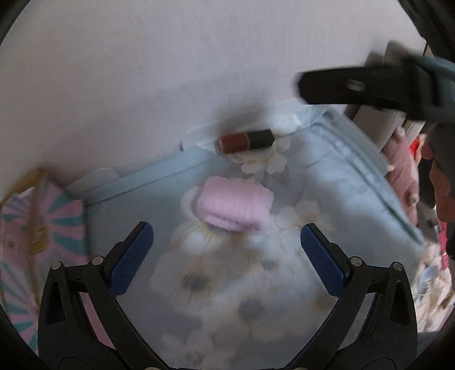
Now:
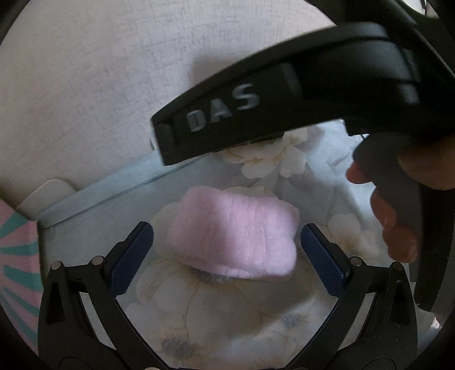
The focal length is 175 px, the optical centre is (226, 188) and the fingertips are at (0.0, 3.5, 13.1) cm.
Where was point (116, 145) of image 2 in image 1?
[155, 147]
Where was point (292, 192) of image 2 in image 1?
[273, 183]
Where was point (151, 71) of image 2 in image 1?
[187, 101]
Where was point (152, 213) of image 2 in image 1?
[181, 194]
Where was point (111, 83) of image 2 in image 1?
[157, 107]
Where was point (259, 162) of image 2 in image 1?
[253, 163]
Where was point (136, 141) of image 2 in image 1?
[170, 144]
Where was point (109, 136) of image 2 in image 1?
[151, 140]
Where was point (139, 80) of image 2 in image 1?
[178, 107]
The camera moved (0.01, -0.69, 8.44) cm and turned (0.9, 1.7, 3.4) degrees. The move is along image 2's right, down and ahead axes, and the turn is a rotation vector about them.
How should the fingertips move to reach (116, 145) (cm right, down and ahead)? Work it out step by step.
In image 1: (155, 147)
Lens distortion: too large to triangulate
Depth ≈ 16.7 cm
Right of the camera ≈ -12.6 cm
Down from the camera ≈ -4.9 cm
Offset = (right, down, depth) - fingertips = (-12.6, -4.9, 16.7) - (0.0, 3.5, 13.1) = (-12.6, -8.4, 3.6) cm
Between the fingers? no
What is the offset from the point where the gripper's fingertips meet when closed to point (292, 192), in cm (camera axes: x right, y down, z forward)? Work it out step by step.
In image 1: (273, 183)
Lens distortion: too large to triangulate
Depth ≈ 14.4 cm
Right of the camera ≈ 5.7 cm
Down from the camera ≈ 0.3 cm
Offset = (right, down, depth) - fingertips = (5.7, 0.3, 14.4) - (0.0, 3.5, 13.1) = (5.7, -3.2, 1.3) cm
Between the fingers? no
